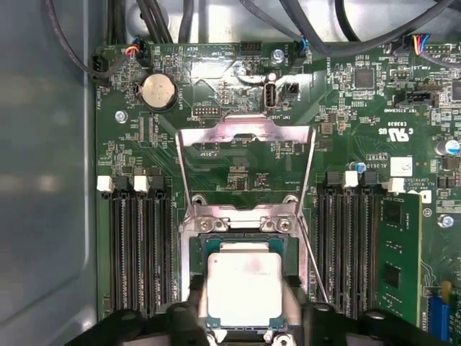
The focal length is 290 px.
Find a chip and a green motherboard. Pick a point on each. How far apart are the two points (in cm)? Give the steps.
Chip: at (364, 76), depth ≈ 17.0 cm
Green motherboard: at (382, 107), depth ≈ 17.0 cm
Gap across the image ≈ 2.2 cm
Depth gap = 17.0 - 17.0 = 0.0 cm
Distance = √(gap across the image² + depth gap²) = √(2.2² + 0.0²) = 2.2 cm
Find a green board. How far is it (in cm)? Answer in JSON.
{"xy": [348, 96], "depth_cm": 17.0}
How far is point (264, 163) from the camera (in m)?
0.17
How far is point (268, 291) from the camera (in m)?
0.16
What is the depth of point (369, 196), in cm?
16.5
